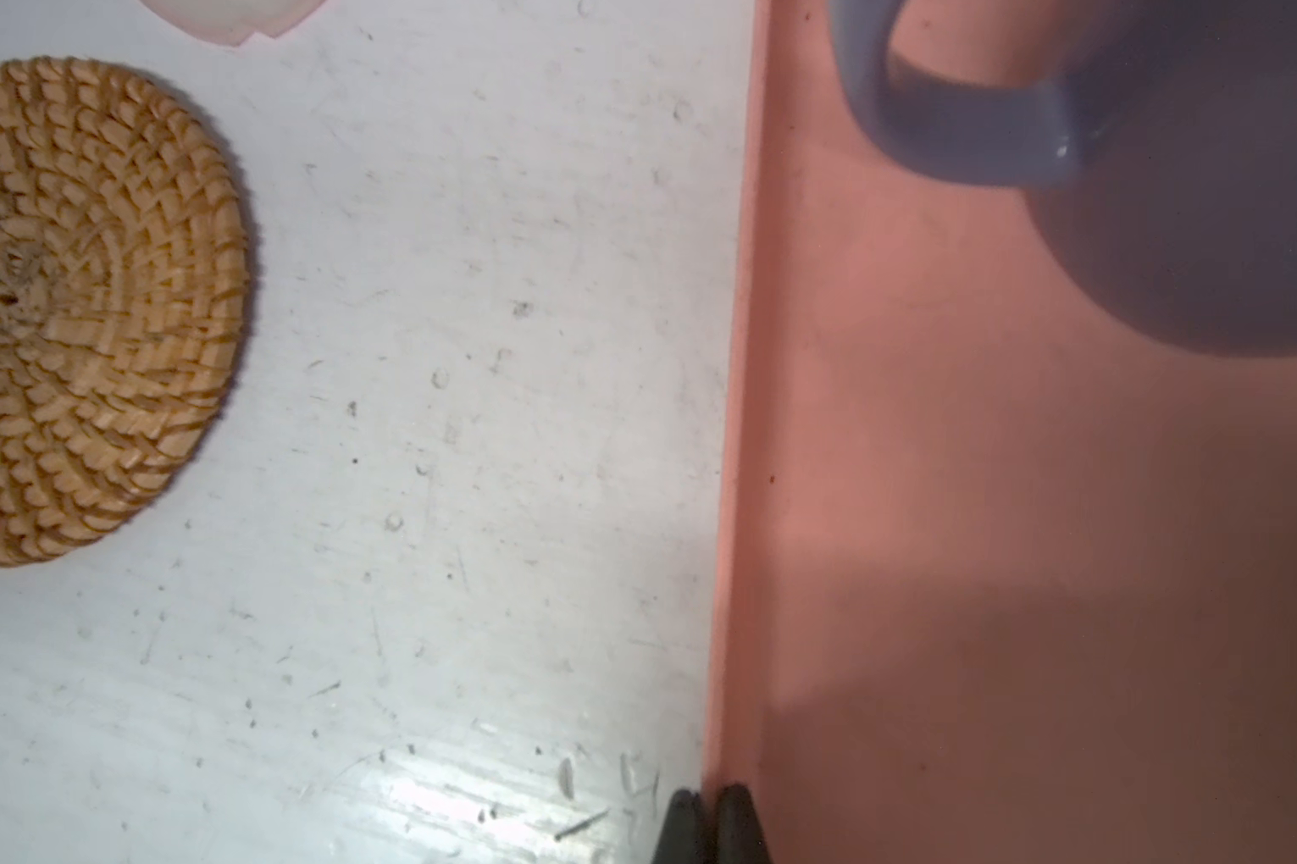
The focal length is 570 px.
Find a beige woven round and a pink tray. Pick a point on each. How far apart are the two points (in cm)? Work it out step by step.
Beige woven round: at (72, 232), depth ≈ 12.4 cm
Pink tray: at (1116, 712), depth ≈ 9.7 cm
Offset in the image plane ≈ 22.6 cm
Depth offset = 12.4 − 9.7 = 2.7 cm
Distance = √(offset in the image plane² + depth offset²) = √(22.6² + 2.7²) = 22.8 cm
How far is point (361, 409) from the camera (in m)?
0.12
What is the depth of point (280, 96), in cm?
12.8
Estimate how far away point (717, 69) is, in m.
0.12
